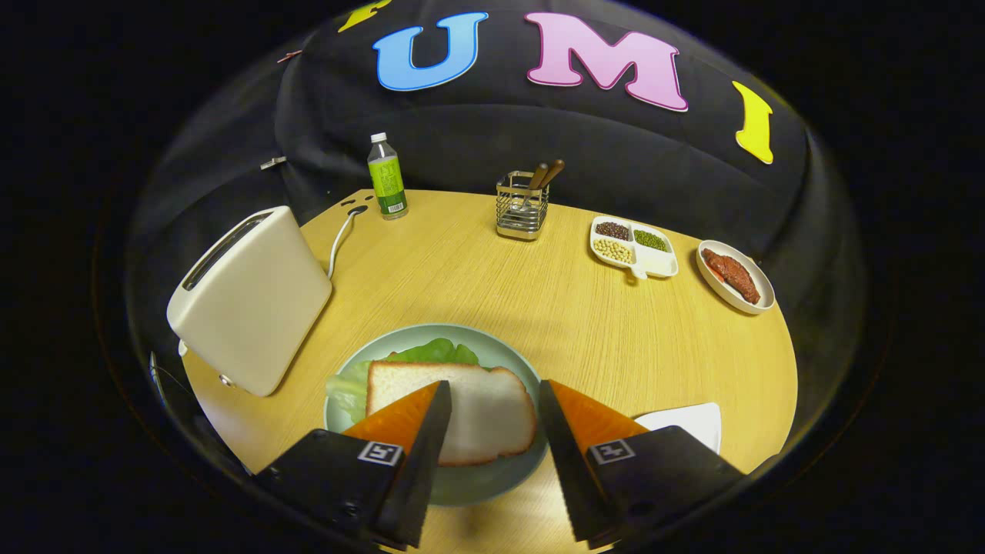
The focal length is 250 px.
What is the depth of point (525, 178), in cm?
42.1
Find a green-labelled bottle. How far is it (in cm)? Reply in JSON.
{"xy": [385, 164], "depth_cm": 39.5}
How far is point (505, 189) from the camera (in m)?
0.364
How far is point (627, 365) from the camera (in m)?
0.233
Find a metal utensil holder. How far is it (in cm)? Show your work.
Position in the image: (518, 220)
Edge pixels: (496, 203), (547, 206)
Span in the image = sqrt((547 - 496)^2 + (206 - 203)^2) = 51 px
Real span ≈ 8.5 cm
Distance from the camera = focal length * real span / span in the image = 250 * 8.5 / 51 = 41.7 cm
